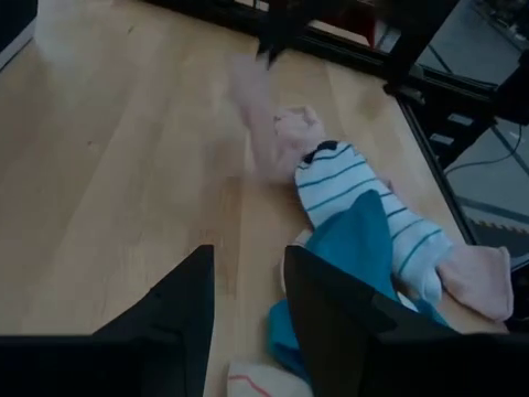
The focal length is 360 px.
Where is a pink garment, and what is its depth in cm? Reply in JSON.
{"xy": [474, 269], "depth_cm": 32.9}
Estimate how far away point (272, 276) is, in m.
0.277
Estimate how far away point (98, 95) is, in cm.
36.7
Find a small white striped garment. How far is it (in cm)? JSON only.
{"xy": [332, 180], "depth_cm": 33.8}
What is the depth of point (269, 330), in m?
0.245
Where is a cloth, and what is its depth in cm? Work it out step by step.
Pixel: (256, 379)
Edges: (228, 379), (301, 379)
Span in the image = 301 - 228 = 73 px
True span: about 4.5 cm
Distance from the camera = focal length * true span / span in the image = 360 * 4.5 / 73 = 22.2 cm
